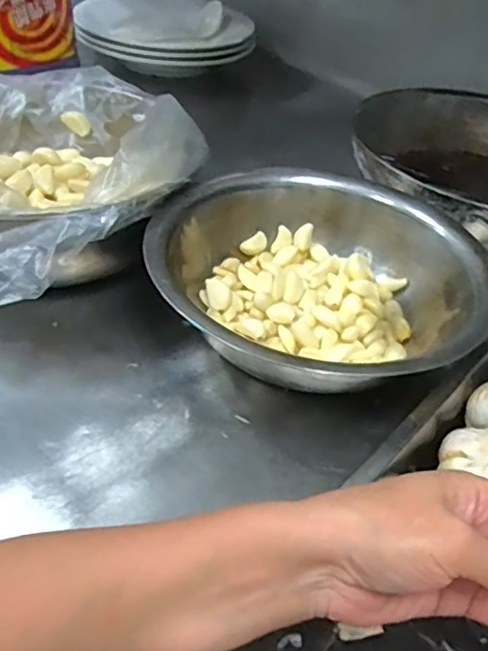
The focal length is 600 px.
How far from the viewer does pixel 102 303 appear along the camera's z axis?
55.9 centimetres

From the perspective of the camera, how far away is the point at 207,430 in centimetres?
44.6

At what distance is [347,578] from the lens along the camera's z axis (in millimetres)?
257

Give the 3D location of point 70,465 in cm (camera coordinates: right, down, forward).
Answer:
(-12.2, 9.9, 41.6)

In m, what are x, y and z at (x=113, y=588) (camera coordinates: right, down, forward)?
(-0.060, 0.122, 0.271)

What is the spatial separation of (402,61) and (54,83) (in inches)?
31.66

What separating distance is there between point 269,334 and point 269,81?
772 mm

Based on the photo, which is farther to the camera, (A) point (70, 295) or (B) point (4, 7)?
(B) point (4, 7)

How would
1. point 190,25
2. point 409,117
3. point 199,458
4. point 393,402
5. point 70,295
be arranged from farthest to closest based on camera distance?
1. point 190,25
2. point 409,117
3. point 70,295
4. point 393,402
5. point 199,458

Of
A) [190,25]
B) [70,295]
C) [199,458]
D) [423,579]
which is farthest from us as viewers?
[190,25]

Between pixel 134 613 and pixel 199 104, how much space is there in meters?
1.002

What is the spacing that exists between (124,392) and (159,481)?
8.7cm

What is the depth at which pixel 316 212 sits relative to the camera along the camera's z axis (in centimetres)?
59.4

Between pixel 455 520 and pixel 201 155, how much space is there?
1.416 feet

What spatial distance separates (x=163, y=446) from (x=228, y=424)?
53mm

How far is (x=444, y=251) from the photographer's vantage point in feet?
1.746

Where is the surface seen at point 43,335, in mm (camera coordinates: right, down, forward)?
(-173, 9, 517)

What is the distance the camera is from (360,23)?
1.213 m

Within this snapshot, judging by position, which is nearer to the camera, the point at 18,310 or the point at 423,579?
the point at 423,579

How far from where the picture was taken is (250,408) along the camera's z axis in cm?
47.6

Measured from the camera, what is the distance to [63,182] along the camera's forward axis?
58.8 cm

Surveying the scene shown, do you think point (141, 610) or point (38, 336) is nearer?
point (141, 610)

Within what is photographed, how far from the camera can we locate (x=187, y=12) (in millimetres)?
1107
